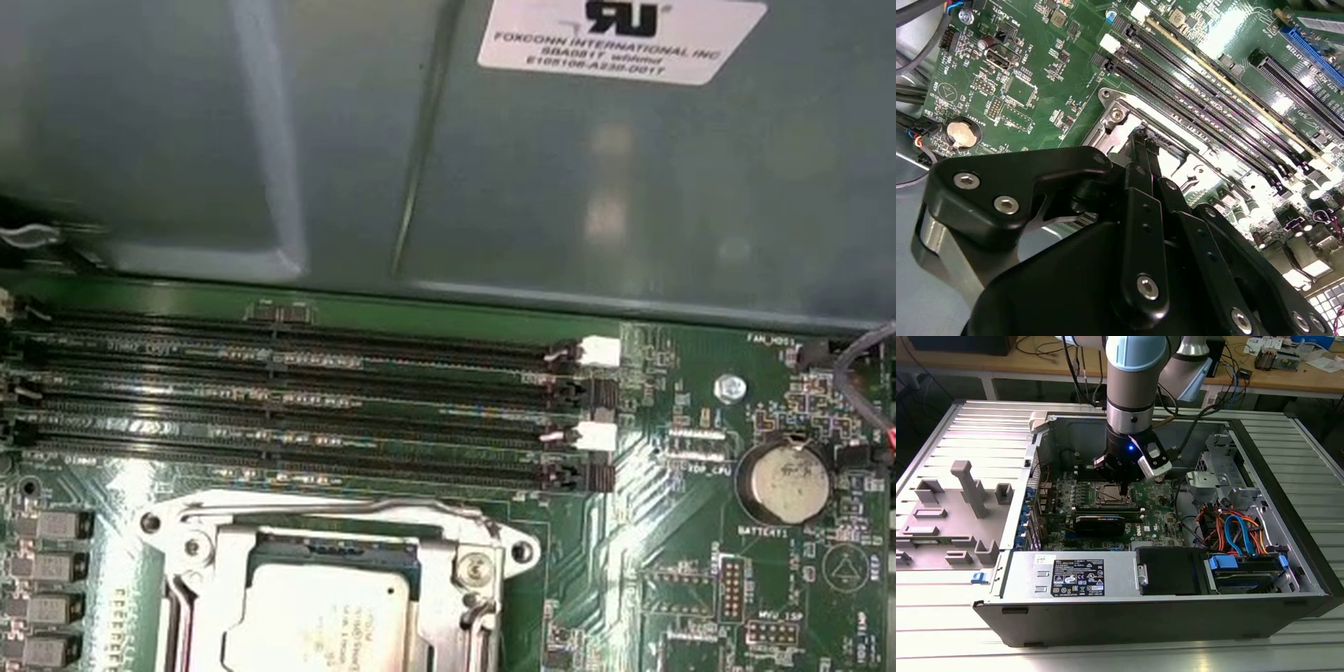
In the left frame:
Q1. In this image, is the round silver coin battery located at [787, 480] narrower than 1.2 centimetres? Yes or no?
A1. no

